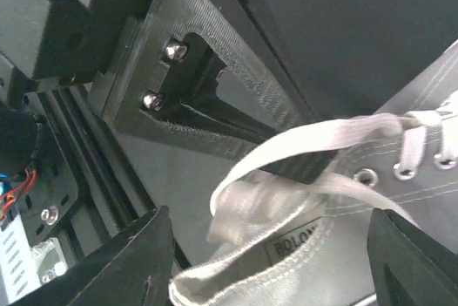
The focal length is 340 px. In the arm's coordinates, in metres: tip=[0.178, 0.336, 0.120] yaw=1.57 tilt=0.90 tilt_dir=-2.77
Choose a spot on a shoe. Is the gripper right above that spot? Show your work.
Shoe: pixel (449, 156)
Spot straight below the gripper: (325, 232)
Gap right in the picture ≈ 0.051 m
Gap up in the picture ≈ 0.027 m
Picture right, in the arm's axes = (cos(yaw), sin(yaw)) = (cos(1.57), sin(1.57)) = (0.001, 1.000)
Picture up, in the arm's axes = (-sin(yaw), cos(yaw)) = (-1.000, 0.001)
Move = gap right · picture right + gap up · picture up = 0.051 · (0.001, 1.000) + 0.027 · (-1.000, 0.001) = (-0.027, 0.051) m
New position = tip + move = (0.178, 0.336) + (-0.027, 0.051) = (0.151, 0.387) m
Length of the move = √((-0.027)² + 0.051²) = 0.058 m
Lined up (within 0.02 m)? 0.058 ≥ 0.02, so no
